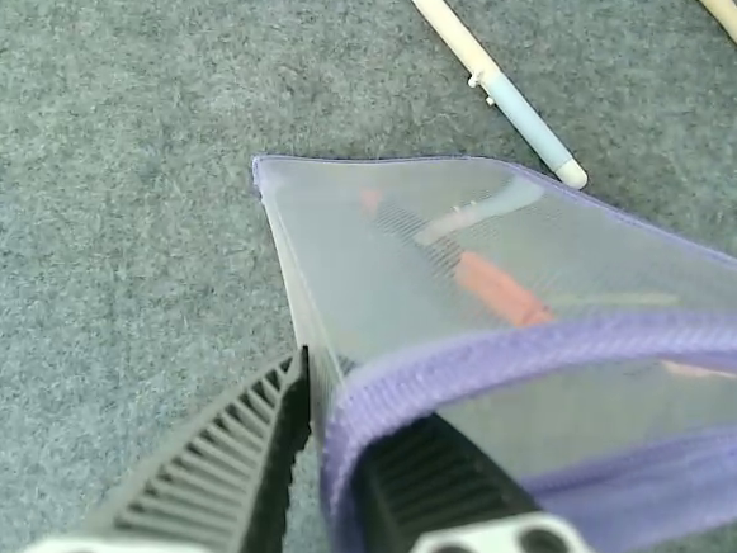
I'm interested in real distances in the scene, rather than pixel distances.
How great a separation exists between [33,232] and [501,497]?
0.225 meters

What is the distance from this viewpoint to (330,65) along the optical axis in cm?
25.0

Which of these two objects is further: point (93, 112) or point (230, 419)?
point (93, 112)

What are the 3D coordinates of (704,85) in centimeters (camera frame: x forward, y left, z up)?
(27.0, -15.4, 8.8)

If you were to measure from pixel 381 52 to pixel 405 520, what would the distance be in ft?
0.700

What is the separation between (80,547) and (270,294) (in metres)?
0.174

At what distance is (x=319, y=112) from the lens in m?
0.250

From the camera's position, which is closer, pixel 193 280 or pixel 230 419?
pixel 230 419

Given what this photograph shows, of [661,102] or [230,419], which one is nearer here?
[230,419]

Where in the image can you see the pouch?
(462,272)

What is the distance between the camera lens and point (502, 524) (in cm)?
8.2

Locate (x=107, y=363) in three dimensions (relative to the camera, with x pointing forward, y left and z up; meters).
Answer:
(0.236, 0.108, -0.036)

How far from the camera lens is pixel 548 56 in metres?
0.260

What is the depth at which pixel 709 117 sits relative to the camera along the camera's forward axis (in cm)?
27.1

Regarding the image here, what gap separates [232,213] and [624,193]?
0.581ft

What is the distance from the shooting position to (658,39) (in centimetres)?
26.6

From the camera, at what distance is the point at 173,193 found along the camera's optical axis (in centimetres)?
24.4

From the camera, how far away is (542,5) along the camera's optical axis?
259 millimetres
